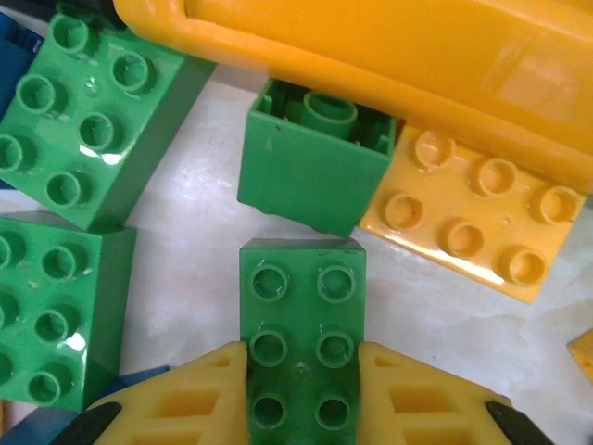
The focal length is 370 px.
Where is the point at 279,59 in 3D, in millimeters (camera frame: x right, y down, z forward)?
(-3, -33, 72)

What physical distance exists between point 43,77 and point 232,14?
49mm

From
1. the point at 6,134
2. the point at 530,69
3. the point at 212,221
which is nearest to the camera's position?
the point at 530,69

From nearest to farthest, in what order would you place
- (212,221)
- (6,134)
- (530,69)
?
(530,69) → (6,134) → (212,221)

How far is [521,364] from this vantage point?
0.362 feet

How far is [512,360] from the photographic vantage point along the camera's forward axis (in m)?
0.11

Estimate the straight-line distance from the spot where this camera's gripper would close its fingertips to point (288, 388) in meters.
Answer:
0.006

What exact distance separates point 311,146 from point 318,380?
2.23 inches

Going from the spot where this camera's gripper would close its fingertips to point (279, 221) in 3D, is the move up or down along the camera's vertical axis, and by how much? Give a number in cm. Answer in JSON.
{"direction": "up", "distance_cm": 3.7}

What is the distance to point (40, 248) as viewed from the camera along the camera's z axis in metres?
0.09

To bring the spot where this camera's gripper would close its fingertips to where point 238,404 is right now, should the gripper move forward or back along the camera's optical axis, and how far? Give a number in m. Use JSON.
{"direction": "back", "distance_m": 0.025}

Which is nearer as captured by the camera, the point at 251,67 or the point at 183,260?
the point at 251,67

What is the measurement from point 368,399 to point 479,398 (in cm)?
2.0

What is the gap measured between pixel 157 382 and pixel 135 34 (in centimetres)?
7.4

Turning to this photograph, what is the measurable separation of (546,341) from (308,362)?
7.6cm

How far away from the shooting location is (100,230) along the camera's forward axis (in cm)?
9.6

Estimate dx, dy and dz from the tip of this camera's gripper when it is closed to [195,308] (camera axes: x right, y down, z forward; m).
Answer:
(-0.031, -0.010, 0.018)

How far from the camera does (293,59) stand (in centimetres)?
7.2

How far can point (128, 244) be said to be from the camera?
4.14 inches

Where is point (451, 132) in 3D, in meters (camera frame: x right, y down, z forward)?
(0.034, -0.020, 0.079)

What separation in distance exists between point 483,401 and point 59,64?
0.12 meters

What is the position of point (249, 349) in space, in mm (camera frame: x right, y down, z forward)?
(-11, 30, 88)

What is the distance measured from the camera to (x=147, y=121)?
0.09m

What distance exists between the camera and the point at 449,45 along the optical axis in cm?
6.5

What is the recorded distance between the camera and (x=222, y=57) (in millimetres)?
76

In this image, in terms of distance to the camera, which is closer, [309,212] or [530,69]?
[530,69]
